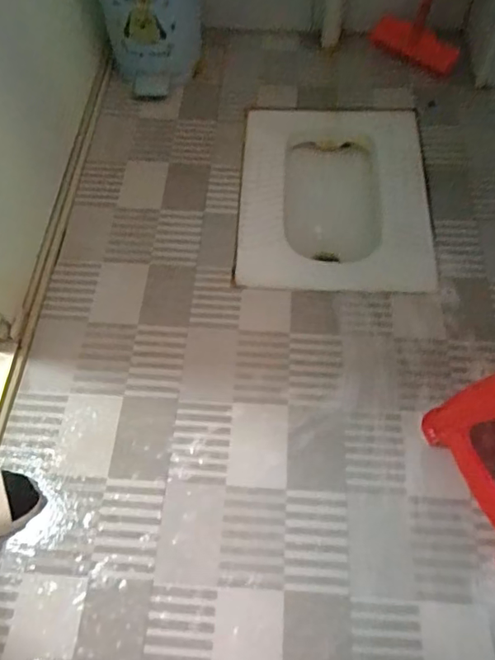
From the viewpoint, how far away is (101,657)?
0.727 metres

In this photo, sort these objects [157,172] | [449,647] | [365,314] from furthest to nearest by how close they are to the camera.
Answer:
1. [157,172]
2. [365,314]
3. [449,647]

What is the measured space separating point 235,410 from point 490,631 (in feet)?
1.658

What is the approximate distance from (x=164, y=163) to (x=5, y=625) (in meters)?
0.982

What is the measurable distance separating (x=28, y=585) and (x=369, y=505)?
0.543 m

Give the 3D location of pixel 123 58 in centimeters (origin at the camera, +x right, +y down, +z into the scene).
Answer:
(-32.2, -70.5, 132.7)

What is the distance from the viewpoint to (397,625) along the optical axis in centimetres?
74.6

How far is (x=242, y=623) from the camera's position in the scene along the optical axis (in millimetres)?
754

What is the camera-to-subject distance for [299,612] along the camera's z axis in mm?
759

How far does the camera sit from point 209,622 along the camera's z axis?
75.6 cm

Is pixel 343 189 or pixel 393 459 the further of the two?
pixel 343 189

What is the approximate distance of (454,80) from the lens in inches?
52.81

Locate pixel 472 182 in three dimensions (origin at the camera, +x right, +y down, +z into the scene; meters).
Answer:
(0.518, -0.339, 1.178)

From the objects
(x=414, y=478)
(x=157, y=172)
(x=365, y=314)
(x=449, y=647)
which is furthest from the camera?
(x=157, y=172)

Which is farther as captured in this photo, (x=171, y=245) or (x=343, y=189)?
(x=343, y=189)

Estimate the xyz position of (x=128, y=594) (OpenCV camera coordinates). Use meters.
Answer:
(-0.181, 0.400, 0.774)

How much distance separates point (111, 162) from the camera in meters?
1.202

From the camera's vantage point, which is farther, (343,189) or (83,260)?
(343,189)

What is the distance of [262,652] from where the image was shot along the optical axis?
2.420 ft

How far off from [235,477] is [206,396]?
0.503 ft

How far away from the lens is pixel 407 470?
86.0cm

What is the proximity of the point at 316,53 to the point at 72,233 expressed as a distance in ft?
2.722

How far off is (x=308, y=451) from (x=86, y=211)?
72.3cm
